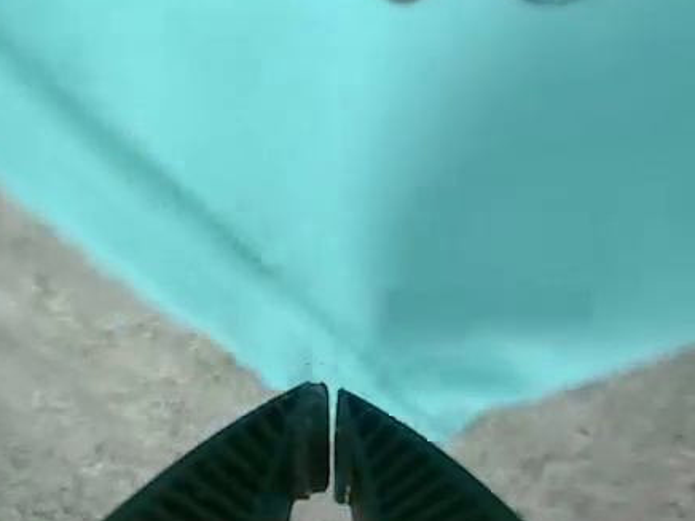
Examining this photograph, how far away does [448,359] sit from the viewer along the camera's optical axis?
166 millimetres

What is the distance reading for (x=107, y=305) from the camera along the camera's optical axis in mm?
168

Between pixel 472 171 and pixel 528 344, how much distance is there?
48mm

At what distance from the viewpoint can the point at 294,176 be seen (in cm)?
14.1

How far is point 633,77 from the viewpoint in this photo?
0.121 metres

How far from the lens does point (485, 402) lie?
0.174m

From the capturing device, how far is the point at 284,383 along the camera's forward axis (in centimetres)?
17.9

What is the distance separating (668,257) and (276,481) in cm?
9.1

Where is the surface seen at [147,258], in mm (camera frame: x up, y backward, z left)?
(0, -158, 43)

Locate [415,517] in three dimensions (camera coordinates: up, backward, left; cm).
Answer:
(-3.5, -9.6, -0.9)

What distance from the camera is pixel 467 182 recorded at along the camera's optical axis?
0.137m

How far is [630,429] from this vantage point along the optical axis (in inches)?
6.98

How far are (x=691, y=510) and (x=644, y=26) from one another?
14.2cm

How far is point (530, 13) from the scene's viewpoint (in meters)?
0.116

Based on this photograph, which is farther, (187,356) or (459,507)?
(187,356)

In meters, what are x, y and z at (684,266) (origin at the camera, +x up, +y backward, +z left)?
(-0.001, -0.144, -0.069)

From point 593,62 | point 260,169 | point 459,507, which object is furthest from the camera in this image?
point 260,169

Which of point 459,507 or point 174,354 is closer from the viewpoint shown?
point 459,507

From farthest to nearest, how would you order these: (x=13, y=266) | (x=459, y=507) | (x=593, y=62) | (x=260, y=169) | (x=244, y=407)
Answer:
1. (x=244, y=407)
2. (x=13, y=266)
3. (x=260, y=169)
4. (x=593, y=62)
5. (x=459, y=507)

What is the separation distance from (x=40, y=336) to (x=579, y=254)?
127mm

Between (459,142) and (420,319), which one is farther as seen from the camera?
(420,319)
